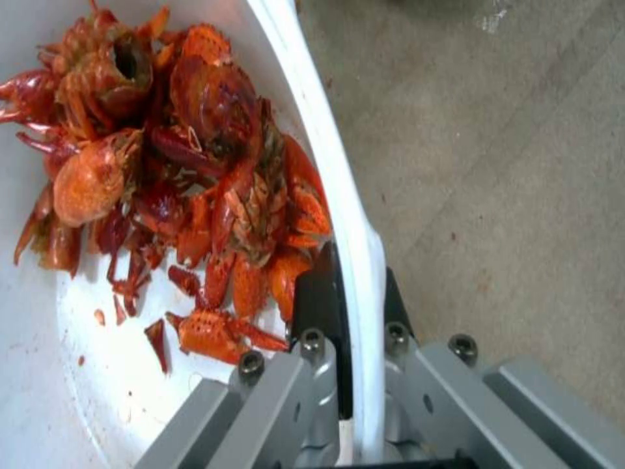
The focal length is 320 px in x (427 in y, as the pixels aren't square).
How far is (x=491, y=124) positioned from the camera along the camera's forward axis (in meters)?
0.627

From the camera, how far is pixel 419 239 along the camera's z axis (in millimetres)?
693

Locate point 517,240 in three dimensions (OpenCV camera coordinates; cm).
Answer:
(41.8, 1.0, 64.0)

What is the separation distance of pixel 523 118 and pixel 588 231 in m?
0.206

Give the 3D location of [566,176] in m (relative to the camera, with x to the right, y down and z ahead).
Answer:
(0.488, -0.082, 0.603)

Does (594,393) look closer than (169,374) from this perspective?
No

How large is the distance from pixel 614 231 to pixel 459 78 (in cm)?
36.3

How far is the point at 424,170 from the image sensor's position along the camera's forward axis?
67.3cm

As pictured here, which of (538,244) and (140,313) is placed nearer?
(140,313)

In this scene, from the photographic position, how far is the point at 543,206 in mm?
620

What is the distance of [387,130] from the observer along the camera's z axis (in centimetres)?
68.5

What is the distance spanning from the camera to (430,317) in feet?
2.332

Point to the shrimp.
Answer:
(194, 169)

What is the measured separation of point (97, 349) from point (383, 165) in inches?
23.50

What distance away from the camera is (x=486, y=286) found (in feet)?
2.192

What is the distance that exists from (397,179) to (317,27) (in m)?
0.307

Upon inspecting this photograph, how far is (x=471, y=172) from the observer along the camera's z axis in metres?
0.647
